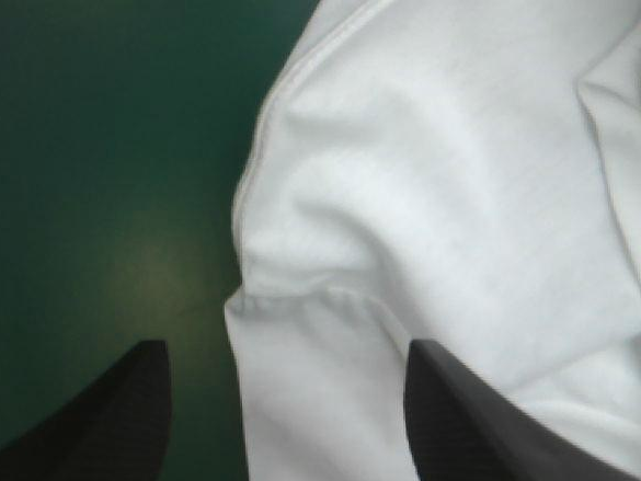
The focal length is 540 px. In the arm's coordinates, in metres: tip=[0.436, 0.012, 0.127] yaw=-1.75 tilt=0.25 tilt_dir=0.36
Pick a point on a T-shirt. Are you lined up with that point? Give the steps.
T-shirt: at (433, 219)
Going straight down, the gripper lands at: (311, 311)
Error right in the picture ≈ 0.037 m
Error up in the picture ≈ 0.029 m
Picture right, in the arm's axes = (cos(yaw), sin(yaw)) = (cos(-1.75), sin(-1.75)) = (-0.178, -0.984)
Picture up, in the arm's axes = (-sin(yaw), cos(yaw)) = (0.984, -0.178)
Move = error right × picture right + error up × picture up = 0.037 × (-0.178, -0.984) + 0.029 × (0.984, -0.178) = (0.022, -0.042) m
Goal = tip + move = (0.436, 0.012) + (0.022, -0.042) = (0.458, -0.030) m
Distance to move = √(0.022² + (-0.042)²) = 0.047 m
Lined up (within 0.02 m)? 0.047 ≥ 0.02, so no
